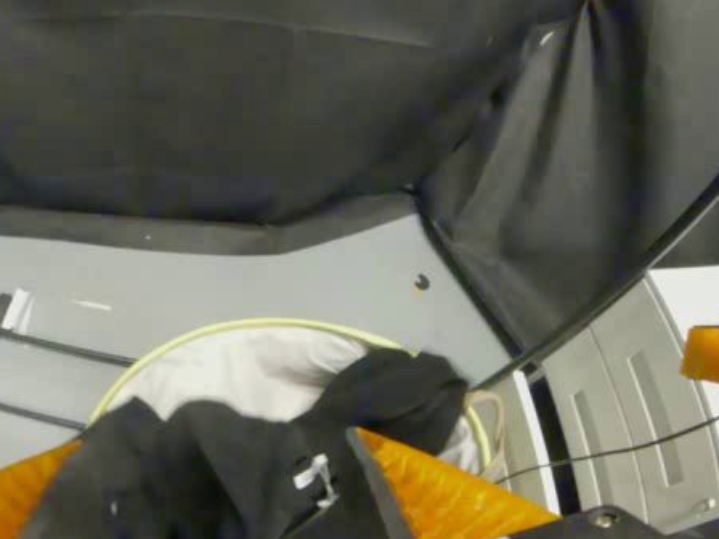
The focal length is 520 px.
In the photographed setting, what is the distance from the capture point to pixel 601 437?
25.44 inches

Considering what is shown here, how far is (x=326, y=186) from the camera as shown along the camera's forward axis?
1077mm

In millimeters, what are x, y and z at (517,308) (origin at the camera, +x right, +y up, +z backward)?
(371, -111, -1154)

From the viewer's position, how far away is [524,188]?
3.835 feet

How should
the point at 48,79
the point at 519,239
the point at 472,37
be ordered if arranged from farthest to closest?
the point at 519,239
the point at 472,37
the point at 48,79

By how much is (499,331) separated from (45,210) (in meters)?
1.057

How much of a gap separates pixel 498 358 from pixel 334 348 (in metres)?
0.660

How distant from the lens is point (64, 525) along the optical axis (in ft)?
0.333

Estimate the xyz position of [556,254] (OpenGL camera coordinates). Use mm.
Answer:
(457, 24, -1123)

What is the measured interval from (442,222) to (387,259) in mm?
172

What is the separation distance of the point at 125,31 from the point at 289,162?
43.8 centimetres

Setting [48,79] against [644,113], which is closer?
[48,79]

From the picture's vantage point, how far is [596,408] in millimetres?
666

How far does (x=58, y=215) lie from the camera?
3.080 feet

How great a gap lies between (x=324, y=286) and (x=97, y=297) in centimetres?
47.5

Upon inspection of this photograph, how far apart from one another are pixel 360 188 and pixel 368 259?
0.181m

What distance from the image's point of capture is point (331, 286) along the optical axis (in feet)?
3.606

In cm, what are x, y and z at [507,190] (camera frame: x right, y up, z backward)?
(36.0, 19.8, -117.5)

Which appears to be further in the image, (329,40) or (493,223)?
(493,223)

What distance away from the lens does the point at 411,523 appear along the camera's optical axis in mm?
120

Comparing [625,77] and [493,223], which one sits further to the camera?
[493,223]

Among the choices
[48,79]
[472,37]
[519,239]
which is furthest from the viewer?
[519,239]

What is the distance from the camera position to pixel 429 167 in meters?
1.186
